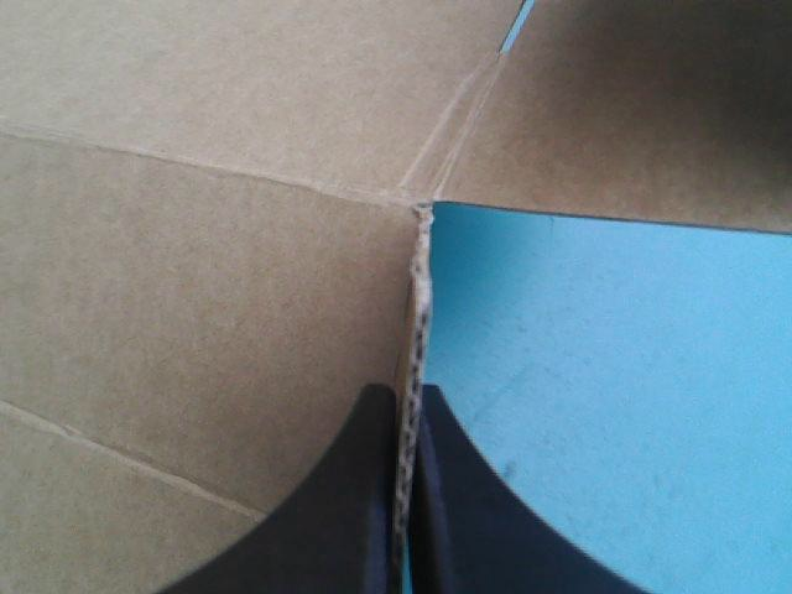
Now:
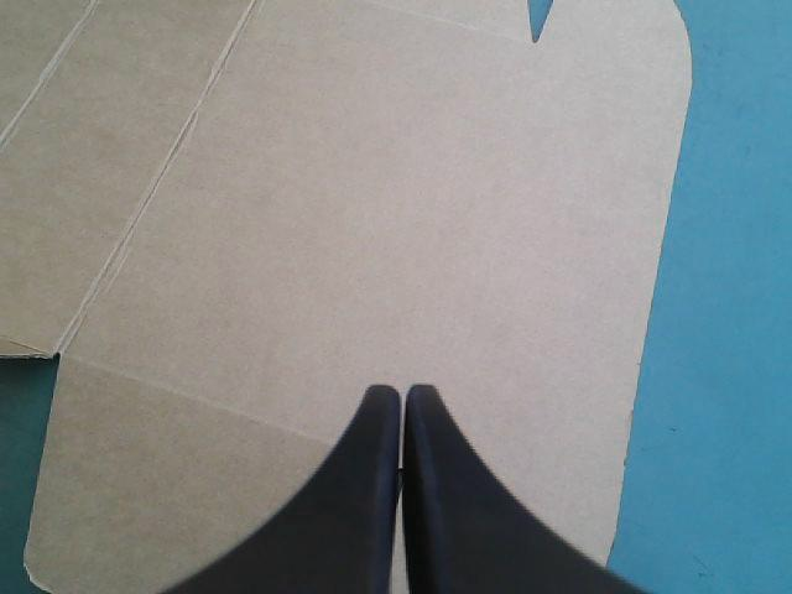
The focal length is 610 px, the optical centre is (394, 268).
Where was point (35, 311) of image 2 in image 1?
out of view
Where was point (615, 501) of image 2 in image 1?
out of view
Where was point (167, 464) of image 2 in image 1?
out of view
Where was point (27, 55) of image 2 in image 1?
out of view
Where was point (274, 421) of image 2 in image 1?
out of view
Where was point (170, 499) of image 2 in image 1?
out of view
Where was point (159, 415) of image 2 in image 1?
out of view
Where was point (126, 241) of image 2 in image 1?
out of view
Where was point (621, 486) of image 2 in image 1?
out of view
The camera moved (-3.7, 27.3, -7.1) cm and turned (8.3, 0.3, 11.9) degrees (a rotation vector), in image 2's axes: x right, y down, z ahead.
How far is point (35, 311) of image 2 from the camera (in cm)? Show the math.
Same point in image 1: out of view, so can't triangulate
Estimated depth: about 31.6 cm
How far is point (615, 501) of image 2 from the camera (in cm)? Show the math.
Same point in image 1: out of view, so can't triangulate
Estimated depth: about 29.0 cm
